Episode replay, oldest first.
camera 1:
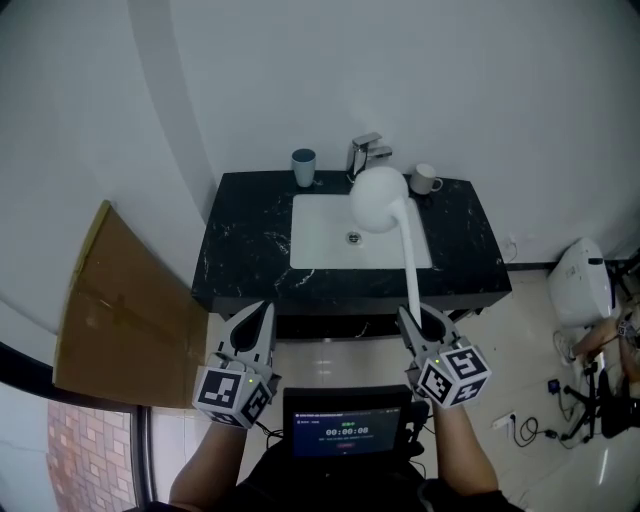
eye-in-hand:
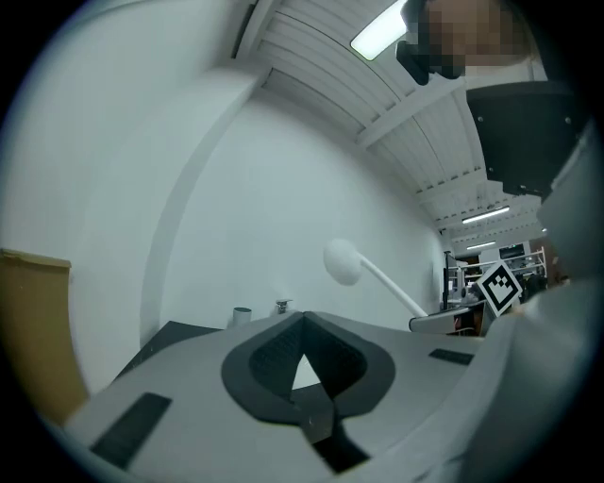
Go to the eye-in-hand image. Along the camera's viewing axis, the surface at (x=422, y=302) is 187.6 centimetres out.
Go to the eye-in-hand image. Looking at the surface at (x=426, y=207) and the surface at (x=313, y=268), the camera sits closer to the surface at (x=313, y=268).
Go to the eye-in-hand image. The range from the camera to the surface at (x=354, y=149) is 153.2 centimetres.
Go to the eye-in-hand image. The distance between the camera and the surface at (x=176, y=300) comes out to 53.1 centimetres.
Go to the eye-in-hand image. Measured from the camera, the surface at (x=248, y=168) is 83.3 centimetres away.
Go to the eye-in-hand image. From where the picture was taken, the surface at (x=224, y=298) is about 65.2 centimetres away.
